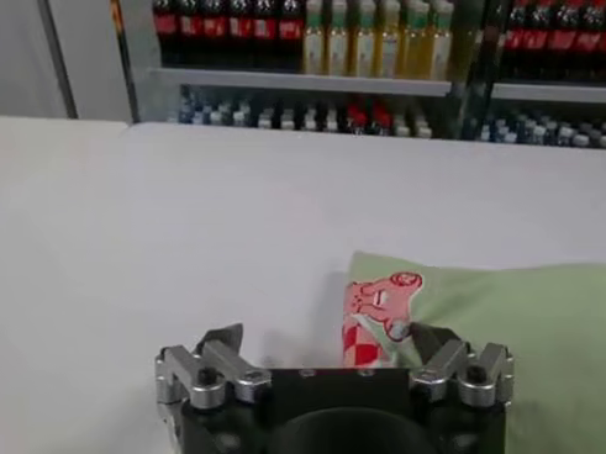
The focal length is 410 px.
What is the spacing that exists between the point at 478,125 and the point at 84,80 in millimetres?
1688

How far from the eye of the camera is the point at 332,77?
1.19 metres

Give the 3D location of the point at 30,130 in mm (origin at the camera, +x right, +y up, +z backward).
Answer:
(-361, 128, -537)

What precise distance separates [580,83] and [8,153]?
4.553 feet

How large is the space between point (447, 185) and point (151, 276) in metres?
0.32

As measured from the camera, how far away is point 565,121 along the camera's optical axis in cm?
141.4

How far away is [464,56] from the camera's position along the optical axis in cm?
110.6

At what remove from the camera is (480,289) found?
0.981 feet

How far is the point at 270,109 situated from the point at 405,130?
467 mm

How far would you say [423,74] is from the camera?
1194 millimetres

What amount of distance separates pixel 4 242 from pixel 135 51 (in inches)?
38.25

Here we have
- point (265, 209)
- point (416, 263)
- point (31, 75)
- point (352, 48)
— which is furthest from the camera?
point (31, 75)

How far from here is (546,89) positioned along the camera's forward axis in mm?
1155

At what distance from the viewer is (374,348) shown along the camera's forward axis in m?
0.24

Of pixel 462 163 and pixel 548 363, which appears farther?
pixel 462 163

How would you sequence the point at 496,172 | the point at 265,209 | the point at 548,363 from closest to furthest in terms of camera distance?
the point at 548,363 → the point at 265,209 → the point at 496,172

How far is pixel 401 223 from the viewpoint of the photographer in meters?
0.39

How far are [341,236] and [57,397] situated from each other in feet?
0.79

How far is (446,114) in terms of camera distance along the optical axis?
1.25m

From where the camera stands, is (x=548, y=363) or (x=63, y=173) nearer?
(x=548, y=363)

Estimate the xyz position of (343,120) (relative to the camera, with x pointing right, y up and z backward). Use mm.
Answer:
(135, 352, -1352)

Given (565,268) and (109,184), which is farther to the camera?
(109,184)

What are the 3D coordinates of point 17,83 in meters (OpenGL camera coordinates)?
(-1.313, 0.661, -1.872)
